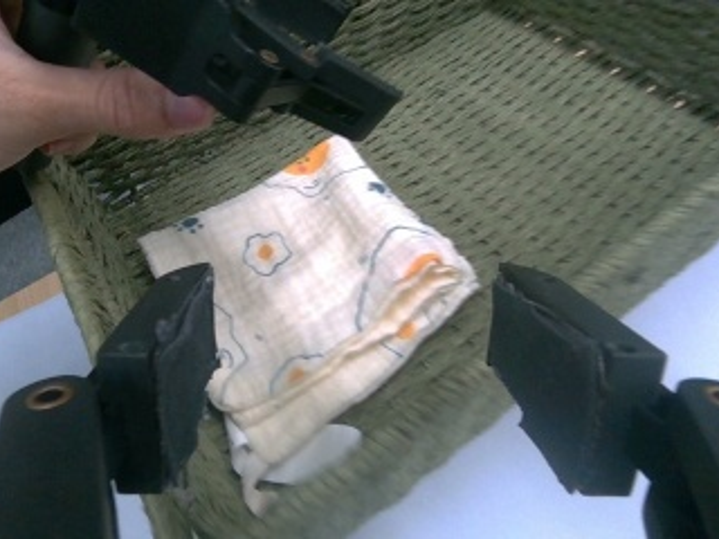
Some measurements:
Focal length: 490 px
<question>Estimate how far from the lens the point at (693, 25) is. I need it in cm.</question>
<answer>It's about 32.4 cm away.</answer>
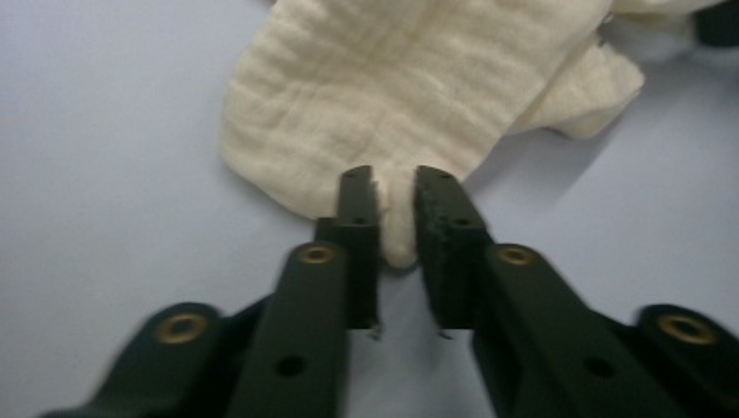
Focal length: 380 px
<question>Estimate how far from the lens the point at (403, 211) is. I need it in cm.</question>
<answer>It's about 10.1 cm away.</answer>
